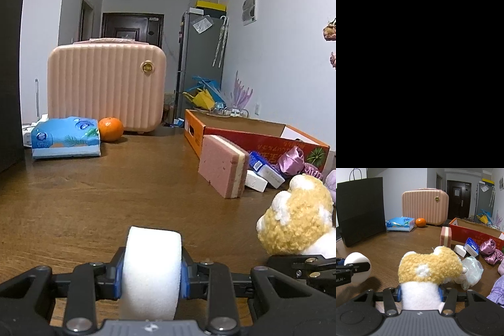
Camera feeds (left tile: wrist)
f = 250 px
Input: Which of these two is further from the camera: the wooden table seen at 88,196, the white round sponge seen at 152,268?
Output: The wooden table
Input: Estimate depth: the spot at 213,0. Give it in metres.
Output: 3.147 m
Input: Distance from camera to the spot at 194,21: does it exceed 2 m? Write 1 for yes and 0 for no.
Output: 1
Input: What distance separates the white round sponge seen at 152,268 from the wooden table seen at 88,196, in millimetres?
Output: 234 mm
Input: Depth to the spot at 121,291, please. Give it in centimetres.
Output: 11.0 cm
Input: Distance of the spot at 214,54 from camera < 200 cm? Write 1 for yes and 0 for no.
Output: 0
